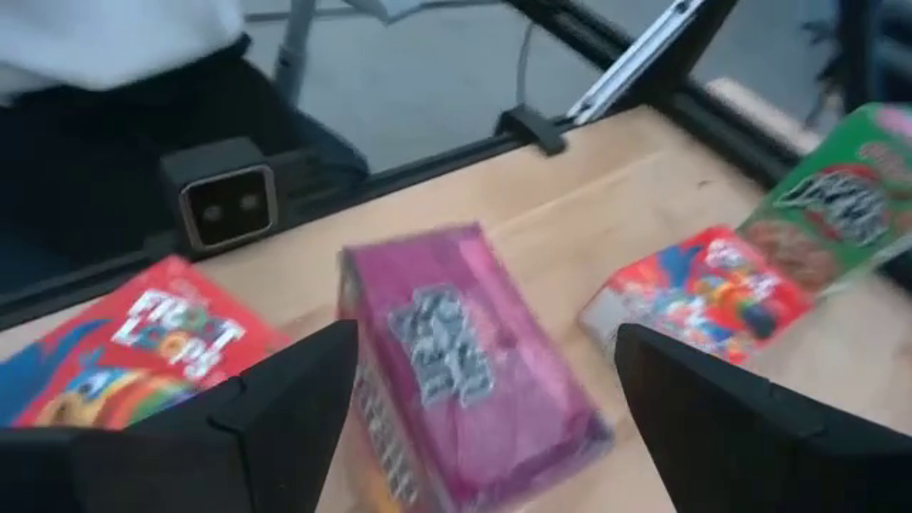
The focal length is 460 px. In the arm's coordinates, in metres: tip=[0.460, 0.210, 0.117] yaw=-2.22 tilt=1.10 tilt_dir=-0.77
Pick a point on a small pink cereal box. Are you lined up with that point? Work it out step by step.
Small pink cereal box: at (463, 378)
Spot straight below the gripper: (494, 341)
Gap right in the image: about -0.007 m
Gap up in the image: about -0.009 m
Image right, in the arm's axes = (cos(yaw), sin(yaw)) = (cos(-2.22), sin(-2.22)) = (-0.605, -0.797)
Image up, in the arm's axes = (-sin(yaw), cos(yaw)) = (0.797, -0.605)
Move = gap right * image right + gap up * image up = -0.007 * (-0.605, -0.797) + (-0.009) * (0.797, -0.605) = (-0.003, 0.011) m
Goal = tip + move = (0.460, 0.210) + (-0.003, 0.011) = (0.457, 0.221) m
Distance to move = sqrt((-0.003)^2 + 0.011^2) = 0.011 m
Lined up (within 0.02 m)? 0.011 < 0.02, so yes
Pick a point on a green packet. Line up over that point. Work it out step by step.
Green packet: at (841, 193)
Spot straight below the gripper: (494, 341)
Gap right in the image: about 0.257 m
Gap up in the image: about 0.171 m
Image right, in the arm's axes = (cos(yaw), sin(yaw)) = (cos(-2.22), sin(-2.22)) = (-0.605, -0.797)
Image up, in the arm's axes = (-sin(yaw), cos(yaw)) = (0.797, -0.605)
Move = gap right * image right + gap up * image up = 0.257 * (-0.605, -0.797) + 0.171 * (0.797, -0.605) = (-0.019, -0.308) m
Goal = tip + move = (0.460, 0.210) + (-0.019, -0.308) = (0.441, -0.098) m
Distance to move = sqrt((-0.019)^2 + (-0.308)^2) = 0.309 m
Lined up already (within 0.02 m)? 0.309 >= 0.02, so no
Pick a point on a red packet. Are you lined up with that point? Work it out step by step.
Red packet: at (136, 342)
Spot straight below the gripper: (494, 341)
Gap right in the image: about -0.111 m
Gap up in the image: about 0.031 m
Image right, in the arm's axes = (cos(yaw), sin(yaw)) = (cos(-2.22), sin(-2.22)) = (-0.605, -0.797)
Image up, in the arm's axes = (-sin(yaw), cos(yaw)) = (0.797, -0.605)
Move = gap right * image right + gap up * image up = -0.111 * (-0.605, -0.797) + 0.031 * (0.797, -0.605) = (0.092, 0.070) m
Goal = tip + move = (0.460, 0.210) + (0.092, 0.070) = (0.552, 0.280) m
Distance to move = sqrt(0.092^2 + 0.070^2) = 0.116 m
Lined up (within 0.02 m)? 0.116 >= 0.02, so no
